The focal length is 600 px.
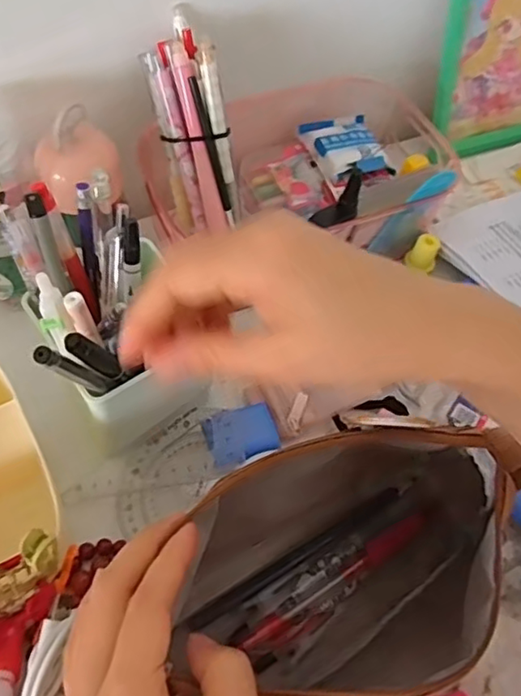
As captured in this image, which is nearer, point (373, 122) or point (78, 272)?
point (78, 272)

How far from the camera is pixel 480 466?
28.7cm

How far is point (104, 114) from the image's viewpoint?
0.41m

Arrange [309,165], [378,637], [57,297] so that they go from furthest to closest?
1. [309,165]
2. [378,637]
3. [57,297]

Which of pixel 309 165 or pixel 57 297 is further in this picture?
pixel 309 165

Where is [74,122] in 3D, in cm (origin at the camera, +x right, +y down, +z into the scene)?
(-11.5, -13.9, 35.9)

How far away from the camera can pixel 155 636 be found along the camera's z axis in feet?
0.68

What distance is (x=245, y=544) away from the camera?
1.062 feet

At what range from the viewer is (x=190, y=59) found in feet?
1.22

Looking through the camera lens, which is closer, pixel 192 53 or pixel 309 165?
pixel 192 53

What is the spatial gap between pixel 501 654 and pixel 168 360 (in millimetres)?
247

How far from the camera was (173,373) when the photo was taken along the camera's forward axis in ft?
0.75

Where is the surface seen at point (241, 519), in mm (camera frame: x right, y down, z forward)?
(-11, 89, 316)

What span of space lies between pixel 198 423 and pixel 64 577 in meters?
0.12

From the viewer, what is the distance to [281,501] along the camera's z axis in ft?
1.06

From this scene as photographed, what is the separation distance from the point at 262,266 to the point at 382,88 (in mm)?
360

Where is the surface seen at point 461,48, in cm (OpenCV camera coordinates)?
(16.1, -24.3, 49.3)

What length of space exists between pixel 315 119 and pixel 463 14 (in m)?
0.13

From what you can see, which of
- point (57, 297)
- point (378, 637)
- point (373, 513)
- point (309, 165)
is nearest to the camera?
point (57, 297)

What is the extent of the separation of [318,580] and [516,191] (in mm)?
383

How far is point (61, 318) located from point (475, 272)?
0.31 m

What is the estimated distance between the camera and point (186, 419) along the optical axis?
374 millimetres

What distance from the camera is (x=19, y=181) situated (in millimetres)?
370
